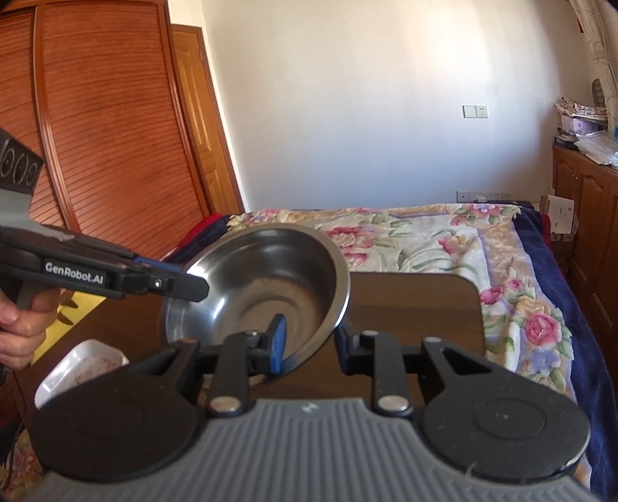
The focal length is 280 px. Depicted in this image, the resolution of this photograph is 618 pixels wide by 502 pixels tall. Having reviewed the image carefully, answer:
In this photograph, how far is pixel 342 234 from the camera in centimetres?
119.4

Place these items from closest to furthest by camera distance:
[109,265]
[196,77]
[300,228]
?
[109,265] < [300,228] < [196,77]

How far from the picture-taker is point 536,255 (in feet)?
2.501

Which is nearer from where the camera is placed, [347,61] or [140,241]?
[140,241]

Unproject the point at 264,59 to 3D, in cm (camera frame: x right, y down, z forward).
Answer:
(-36.4, -152.5, 185.7)

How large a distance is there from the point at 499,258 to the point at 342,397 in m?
0.831

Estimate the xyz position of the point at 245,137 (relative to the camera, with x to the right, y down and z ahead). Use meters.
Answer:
(-0.558, -0.980, 2.254)

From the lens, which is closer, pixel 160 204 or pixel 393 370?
pixel 393 370

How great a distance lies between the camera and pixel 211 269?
19.7 cm

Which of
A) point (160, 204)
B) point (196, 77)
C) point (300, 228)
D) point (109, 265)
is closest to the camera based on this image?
point (109, 265)

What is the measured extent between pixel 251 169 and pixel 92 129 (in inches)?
64.85

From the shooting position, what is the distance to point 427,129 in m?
1.699

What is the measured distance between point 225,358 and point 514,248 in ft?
3.434

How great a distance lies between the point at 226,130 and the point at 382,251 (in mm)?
1926

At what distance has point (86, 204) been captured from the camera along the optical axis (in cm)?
81.2

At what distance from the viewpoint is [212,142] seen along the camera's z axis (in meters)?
2.134

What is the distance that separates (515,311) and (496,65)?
1696mm

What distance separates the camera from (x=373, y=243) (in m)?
1.088

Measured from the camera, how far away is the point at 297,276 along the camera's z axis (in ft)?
0.627

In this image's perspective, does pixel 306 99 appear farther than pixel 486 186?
Yes

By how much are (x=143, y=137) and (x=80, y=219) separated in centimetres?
46.6

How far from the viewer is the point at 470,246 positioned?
0.899m

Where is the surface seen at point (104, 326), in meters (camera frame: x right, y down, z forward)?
(-0.381, 0.136, 0.415)
